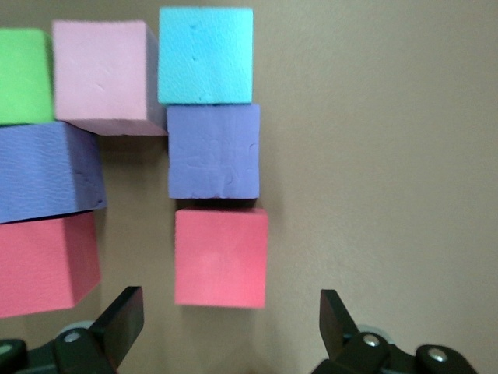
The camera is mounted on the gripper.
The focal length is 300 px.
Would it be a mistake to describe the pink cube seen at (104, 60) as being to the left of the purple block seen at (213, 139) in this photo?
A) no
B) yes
A
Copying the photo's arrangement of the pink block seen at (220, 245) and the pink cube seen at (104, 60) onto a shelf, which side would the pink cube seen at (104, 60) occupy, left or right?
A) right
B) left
B
